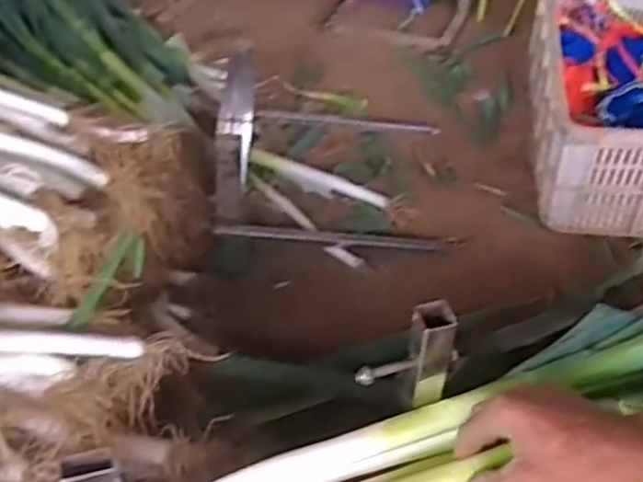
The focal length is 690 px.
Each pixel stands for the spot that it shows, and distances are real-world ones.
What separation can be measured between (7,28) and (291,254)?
83.7 cm

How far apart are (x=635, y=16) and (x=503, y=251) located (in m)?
0.66

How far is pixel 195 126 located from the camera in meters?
1.29

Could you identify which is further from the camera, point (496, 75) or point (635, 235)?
point (496, 75)

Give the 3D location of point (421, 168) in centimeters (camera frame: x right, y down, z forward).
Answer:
(18.9, -13.6, 130.0)

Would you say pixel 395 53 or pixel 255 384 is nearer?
pixel 255 384

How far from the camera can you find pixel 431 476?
543 mm

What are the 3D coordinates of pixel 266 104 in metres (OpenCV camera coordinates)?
(-0.112, -0.278, 1.402)

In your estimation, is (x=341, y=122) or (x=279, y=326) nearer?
(x=279, y=326)

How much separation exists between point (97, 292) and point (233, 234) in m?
0.45

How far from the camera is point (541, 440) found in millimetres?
460

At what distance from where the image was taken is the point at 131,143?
2.805 ft

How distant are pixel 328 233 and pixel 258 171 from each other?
0.679ft

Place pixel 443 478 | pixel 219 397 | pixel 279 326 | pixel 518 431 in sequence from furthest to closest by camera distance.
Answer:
pixel 279 326
pixel 219 397
pixel 443 478
pixel 518 431

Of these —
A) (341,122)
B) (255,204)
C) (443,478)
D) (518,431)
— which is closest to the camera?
(518,431)

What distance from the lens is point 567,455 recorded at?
447 millimetres

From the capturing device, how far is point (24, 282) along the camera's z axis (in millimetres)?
690

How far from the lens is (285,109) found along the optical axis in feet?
4.59

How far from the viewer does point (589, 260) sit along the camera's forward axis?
1137 millimetres

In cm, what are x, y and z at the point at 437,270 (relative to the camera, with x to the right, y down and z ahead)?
(18.7, 4.8, 111.3)

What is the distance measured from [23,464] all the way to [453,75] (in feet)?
3.73

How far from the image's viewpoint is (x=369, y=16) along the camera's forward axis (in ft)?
5.32

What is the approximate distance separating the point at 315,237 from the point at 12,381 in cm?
61.9
